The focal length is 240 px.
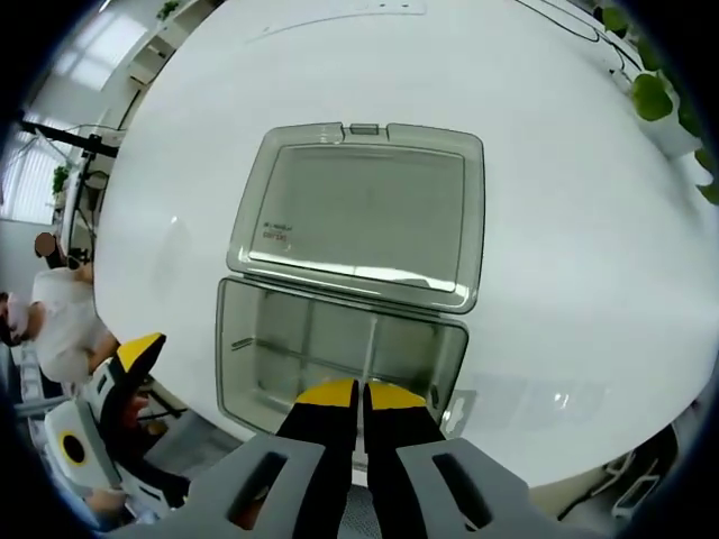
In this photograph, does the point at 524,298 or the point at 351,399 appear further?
the point at 524,298

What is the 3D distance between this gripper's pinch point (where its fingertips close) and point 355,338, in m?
0.047

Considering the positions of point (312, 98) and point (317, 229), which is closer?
point (317, 229)

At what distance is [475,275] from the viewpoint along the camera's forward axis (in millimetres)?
121

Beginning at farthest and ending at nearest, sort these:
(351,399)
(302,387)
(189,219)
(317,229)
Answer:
(189,219)
(302,387)
(317,229)
(351,399)

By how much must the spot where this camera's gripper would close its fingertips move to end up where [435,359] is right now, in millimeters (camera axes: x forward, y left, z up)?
(31, -49, 1)

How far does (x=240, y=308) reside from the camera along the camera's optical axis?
0.538 feet

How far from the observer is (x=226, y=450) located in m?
0.194

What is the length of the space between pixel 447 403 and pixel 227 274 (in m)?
0.205

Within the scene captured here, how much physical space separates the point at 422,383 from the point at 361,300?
85 millimetres

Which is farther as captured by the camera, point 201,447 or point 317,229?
point 201,447

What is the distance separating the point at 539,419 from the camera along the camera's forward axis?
0.136 m

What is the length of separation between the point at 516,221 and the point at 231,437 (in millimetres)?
365

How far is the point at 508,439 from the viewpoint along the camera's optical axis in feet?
0.465

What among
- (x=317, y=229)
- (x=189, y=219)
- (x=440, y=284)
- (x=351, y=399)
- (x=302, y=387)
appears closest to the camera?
(x=351, y=399)

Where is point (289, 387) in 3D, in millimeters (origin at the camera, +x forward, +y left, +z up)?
(181, 61, -97)

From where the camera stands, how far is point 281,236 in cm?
15.4

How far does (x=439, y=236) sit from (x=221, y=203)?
0.202 m

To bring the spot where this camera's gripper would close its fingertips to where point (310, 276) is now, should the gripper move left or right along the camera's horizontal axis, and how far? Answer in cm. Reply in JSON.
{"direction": "left", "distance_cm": 3.4}

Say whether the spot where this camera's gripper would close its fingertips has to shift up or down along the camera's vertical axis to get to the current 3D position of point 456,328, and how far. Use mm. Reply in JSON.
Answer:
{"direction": "up", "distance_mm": 33}

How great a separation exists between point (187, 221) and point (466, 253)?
276 millimetres

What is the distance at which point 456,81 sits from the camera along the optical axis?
155mm

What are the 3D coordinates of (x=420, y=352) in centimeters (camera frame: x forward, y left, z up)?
(15.9, -4.3, -5.5)

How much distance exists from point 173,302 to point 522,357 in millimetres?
355

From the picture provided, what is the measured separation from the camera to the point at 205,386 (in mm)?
206

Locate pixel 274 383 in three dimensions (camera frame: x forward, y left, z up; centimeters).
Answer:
(18.4, 7.5, -9.6)

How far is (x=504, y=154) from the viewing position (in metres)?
0.148
